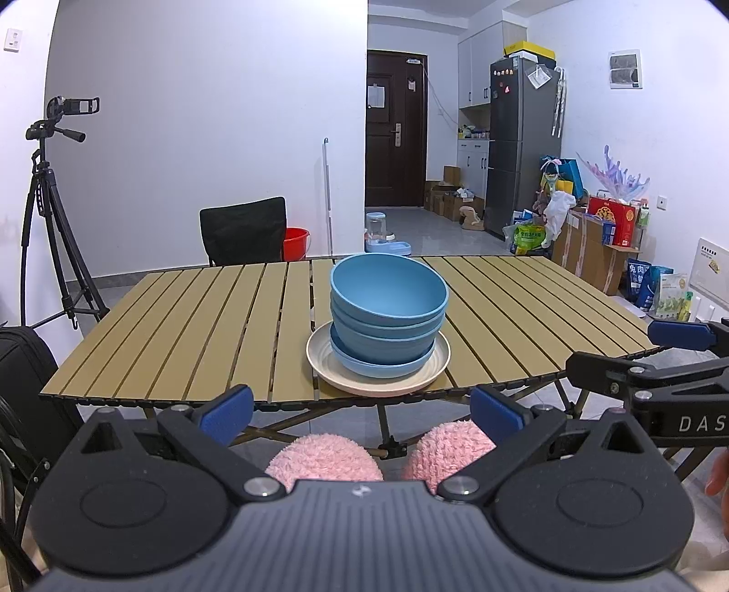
Estimate the distance between the camera and the spot at (x=492, y=72). (in m) No need to be exact. -> About 2.5 meters
Tell me which of the slatted table near (x=191, y=327) and the spot at (x=166, y=83) is more distant from the lens. -> The spot at (x=166, y=83)
How far does the slatted table near (x=191, y=327) sit from the spot at (x=166, y=83) in m? No need to be exact. -> About 1.9 meters
How much distance lies between the cream plate near (x=328, y=364) and the spot at (x=386, y=201), point to point in m? No need to be exact. -> About 4.1 meters
How far off is the cream plate near (x=328, y=364) from whoever took this picture in m? No need to be exact. -> About 0.5 meters
What's the camera's distance to the spot at (x=597, y=147) in m? No need to be exact. -> About 2.1 meters
